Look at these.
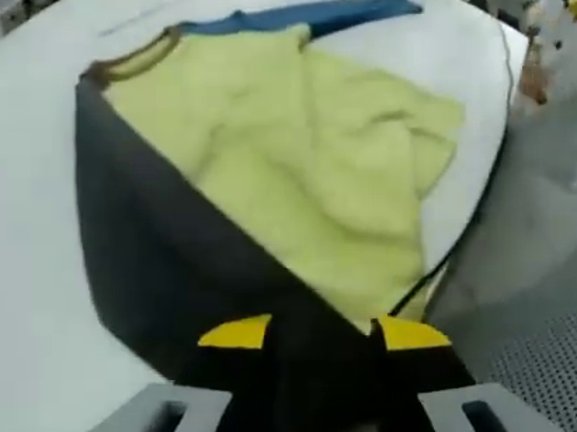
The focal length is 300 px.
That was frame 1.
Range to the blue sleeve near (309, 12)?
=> 0.374m
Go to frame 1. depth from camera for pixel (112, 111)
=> 0.240m
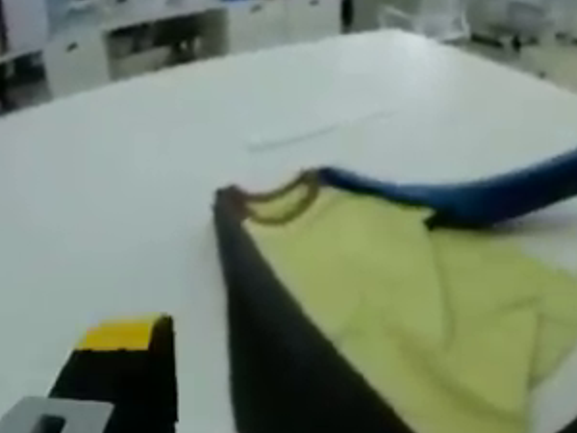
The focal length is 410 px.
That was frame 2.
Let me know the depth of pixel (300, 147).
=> 0.654m
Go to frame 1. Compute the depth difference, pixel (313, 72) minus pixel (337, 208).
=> 0.091m
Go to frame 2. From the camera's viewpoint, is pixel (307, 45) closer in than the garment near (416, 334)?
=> no
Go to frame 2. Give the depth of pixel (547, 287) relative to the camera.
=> 0.349m
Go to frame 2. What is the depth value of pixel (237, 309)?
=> 0.381m
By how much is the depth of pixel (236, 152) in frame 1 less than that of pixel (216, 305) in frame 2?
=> 0.180m
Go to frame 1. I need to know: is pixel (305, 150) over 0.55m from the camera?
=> no
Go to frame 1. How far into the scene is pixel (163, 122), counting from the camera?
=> 0.243m
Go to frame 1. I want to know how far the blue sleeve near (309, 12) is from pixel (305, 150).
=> 0.301m
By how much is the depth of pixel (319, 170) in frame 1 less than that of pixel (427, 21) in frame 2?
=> 1.998m
